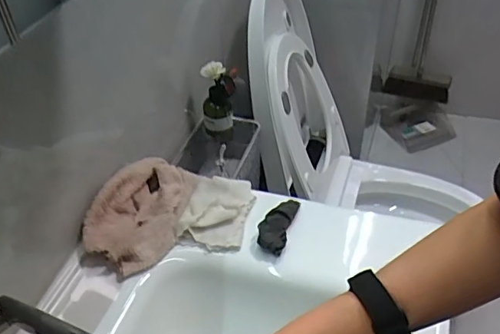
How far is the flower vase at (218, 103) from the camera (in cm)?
94.9
